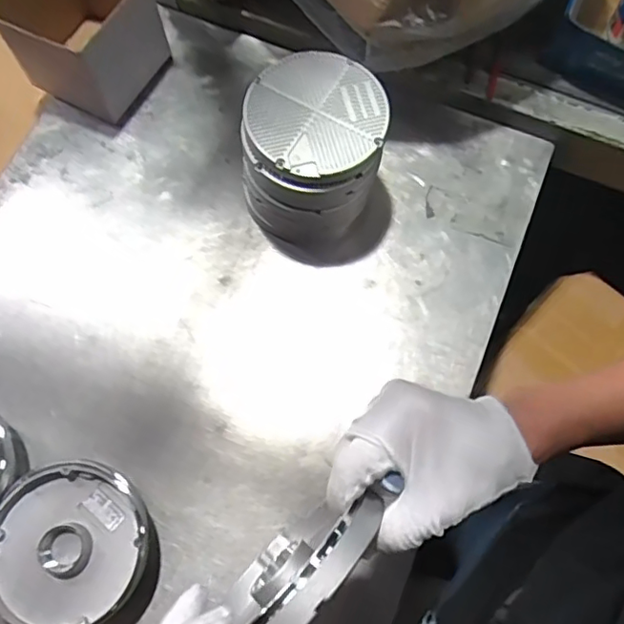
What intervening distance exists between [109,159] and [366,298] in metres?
0.366

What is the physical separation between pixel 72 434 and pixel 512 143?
63.1 cm

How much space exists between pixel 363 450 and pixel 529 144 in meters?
0.589

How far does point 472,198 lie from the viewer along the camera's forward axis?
0.720 meters

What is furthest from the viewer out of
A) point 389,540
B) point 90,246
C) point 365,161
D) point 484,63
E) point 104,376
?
point 484,63

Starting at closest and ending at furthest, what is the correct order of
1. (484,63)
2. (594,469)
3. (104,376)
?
(594,469) < (104,376) < (484,63)

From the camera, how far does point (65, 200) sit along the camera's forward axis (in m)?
0.721

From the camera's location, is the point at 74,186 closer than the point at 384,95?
No

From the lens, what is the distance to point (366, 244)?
71.1 centimetres

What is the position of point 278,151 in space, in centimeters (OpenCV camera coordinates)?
(-3.2, -15.4, 56.6)

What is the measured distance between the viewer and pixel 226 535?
58.7 cm

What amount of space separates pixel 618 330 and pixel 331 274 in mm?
524

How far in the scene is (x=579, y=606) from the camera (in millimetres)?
300

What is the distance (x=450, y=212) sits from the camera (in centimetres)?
71.0

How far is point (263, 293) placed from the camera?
2.242 ft

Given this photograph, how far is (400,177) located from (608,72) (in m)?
0.286

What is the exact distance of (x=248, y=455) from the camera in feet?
2.006

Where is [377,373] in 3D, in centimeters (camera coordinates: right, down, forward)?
(7.2, 6.8, 64.3)

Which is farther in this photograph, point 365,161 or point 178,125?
point 178,125

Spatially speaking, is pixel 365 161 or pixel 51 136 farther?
pixel 51 136

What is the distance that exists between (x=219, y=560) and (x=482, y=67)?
0.697m

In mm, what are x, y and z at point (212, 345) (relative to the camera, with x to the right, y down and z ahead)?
(-111, 38, 659)

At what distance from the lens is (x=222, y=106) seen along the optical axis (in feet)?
2.545
